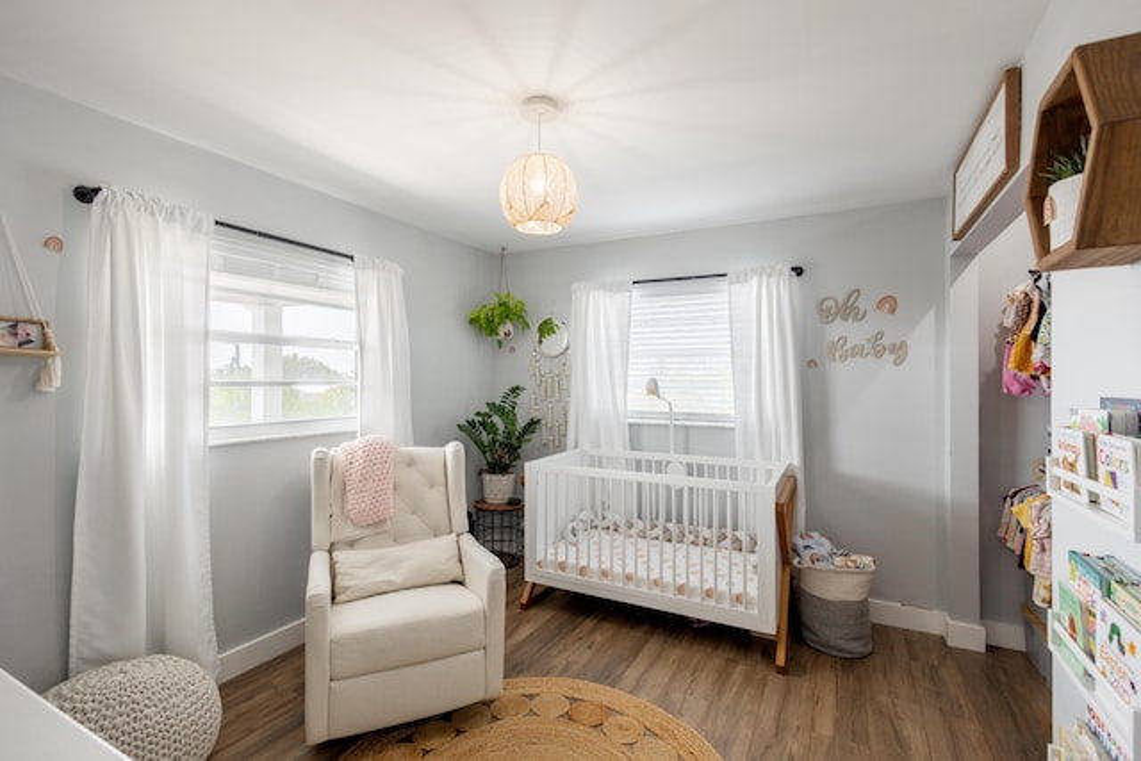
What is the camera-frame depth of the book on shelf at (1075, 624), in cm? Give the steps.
Edges: (1060, 581), (1094, 658)
Physical size across the view: about 15.6 cm
Apparent size = sqrt((1094 - 1060)^2 + (658 - 581)^2) = 84 px
Focal length: about 520 px
Distance from the camera = focal length * physical size / apparent size = 520 * 15.6 / 84 = 96.6 cm
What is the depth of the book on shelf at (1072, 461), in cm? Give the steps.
Edges: (1068, 427), (1075, 499)
Physical size across the view: about 13.7 cm
Apparent size = sqrt((1075 - 1068)^2 + (499 - 427)^2) = 72 px
Distance from the camera = focal length * physical size / apparent size = 520 * 13.7 / 72 = 98.9 cm
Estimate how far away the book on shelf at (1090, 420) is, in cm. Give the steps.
Edges: (1070, 421), (1109, 421)
Physical size across the view: about 7.2 cm
Apparent size = 1109 - 1070 = 39 px
Distance from the camera = focal length * physical size / apparent size = 520 * 7.2 / 39 = 96.0 cm
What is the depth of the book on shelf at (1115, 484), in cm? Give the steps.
Edges: (1119, 435), (1119, 518)
Physical size across the view: about 13.4 cm
Apparent size = 518 - 435 = 83 px
Distance from the camera = focal length * physical size / apparent size = 520 * 13.4 / 83 = 84.0 cm
